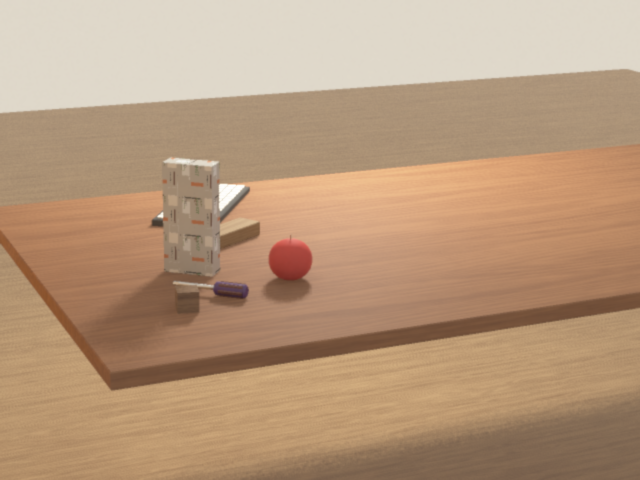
(1) Kindly provide the distance between the block at (238, 231) and the screwdriver at (222, 288). Report lengths in m. Number only.
Solution: 0.32
(2) What's the distance to point (27, 400) from the camera position? Report lengths in m. Number only.
Solution: 3.45
(3) I'm wondering how far the cube at (187, 299) is from the box at (191, 216). Report lengths in m. Number only.
Solution: 0.22
